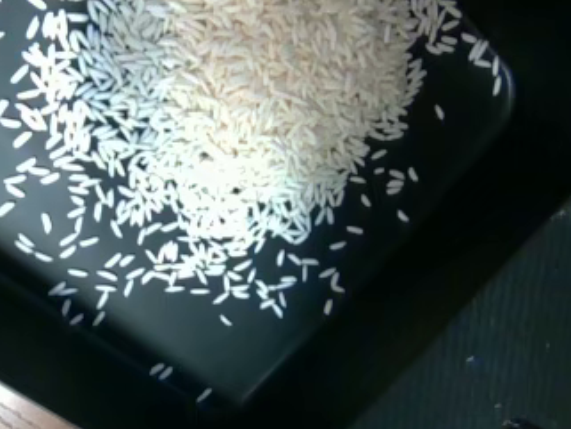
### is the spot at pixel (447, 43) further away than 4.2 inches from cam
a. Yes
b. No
a

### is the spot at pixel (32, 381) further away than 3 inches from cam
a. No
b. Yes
b

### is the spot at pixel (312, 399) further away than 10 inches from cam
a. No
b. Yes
a

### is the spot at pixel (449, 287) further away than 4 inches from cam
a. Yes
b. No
a

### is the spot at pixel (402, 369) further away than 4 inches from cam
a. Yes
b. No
a

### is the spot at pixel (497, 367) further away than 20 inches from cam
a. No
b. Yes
a

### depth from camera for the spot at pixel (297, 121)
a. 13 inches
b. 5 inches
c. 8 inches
c

